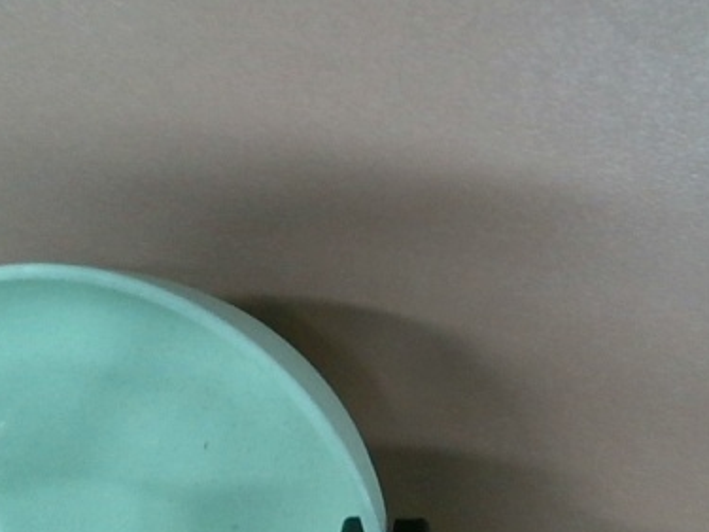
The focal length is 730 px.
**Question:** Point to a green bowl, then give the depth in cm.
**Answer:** (72, 476), 19.3cm

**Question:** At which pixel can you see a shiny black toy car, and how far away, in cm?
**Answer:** The camera can't see the shiny black toy car from here.

